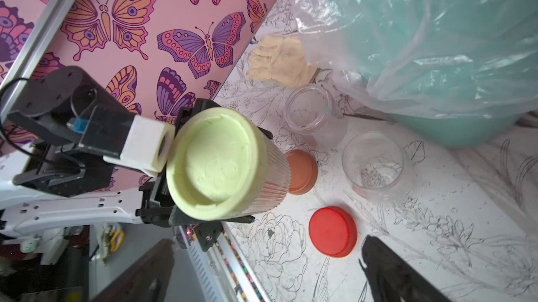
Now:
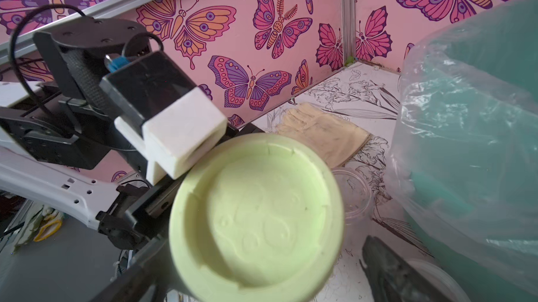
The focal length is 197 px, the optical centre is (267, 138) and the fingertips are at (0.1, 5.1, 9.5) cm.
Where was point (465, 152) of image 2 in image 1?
[351, 34]
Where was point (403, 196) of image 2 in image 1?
[350, 87]
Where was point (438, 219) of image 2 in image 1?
[368, 95]
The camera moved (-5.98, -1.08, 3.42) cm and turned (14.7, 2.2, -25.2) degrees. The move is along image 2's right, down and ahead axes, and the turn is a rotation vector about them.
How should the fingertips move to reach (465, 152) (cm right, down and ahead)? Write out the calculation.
Match in image 1: (351, 34)
Lens distortion: small
With the camera's turn undone = (351, 34) rotated by (-14.7, -2.2, 25.2) degrees = (360, 130)
Parallax in x = 360 − 465 = -105 px
Pixels from centre = 360 − 267 = 93 px
Depth = (focal length × move right − pixels from centre × move ahead) ÷ parallax = (197 × (-5.98) − 93 × 3.42) ÷ (-105) = (-1178.06 − 318.06) ÷ (-105) = -1496.12 ÷ (-105) = 14.2 cm
Right of the camera = (x − centre x) × depth ÷ focal length = (465 − 267) × 14.2 ÷ 197 = 14.3 cm
Down from the camera = (y − centre y) × depth ÷ focal length = (152 − 138) × 14.2 ÷ 197 = 1.0 cm
Offset = (right, down, depth) − fingertips = (14.3, 1.0, 14.2) − (0.1, 5.1, 9.5) = (14.2, -4.1, 4.7) cm
Is that point where the fingertips would close? no
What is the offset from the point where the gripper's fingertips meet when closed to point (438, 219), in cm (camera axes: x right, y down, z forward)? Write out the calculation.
Match in image 1: (368, 95)
Lens distortion: small
With the camera's turn undone = (368, 95) rotated by (-14.7, -2.2, 25.2) degrees = (357, 190)
Parallax in x = 357 − 438 = -81 px
Pixels from centre = 357 − 267 = 90 px
Depth = (focal length × move right − pixels from centre × move ahead) ÷ parallax = (197 × (-5.98) − 90 × 3.42) ÷ (-81) = (-1178.06 − 307.8) ÷ (-81) = -1485.86 ÷ (-81) = 18.3 cm
Right of the camera ≈ 15.9 cm
Down from the camera ≈ 7.1 cm
Offset = (right, down, depth) − fingertips = (15.9, 7.1, 18.3) − (0.1, 5.1, 9.5) = (15.8, 2.0, 8.8) cm
Is that point where the fingertips would close? no
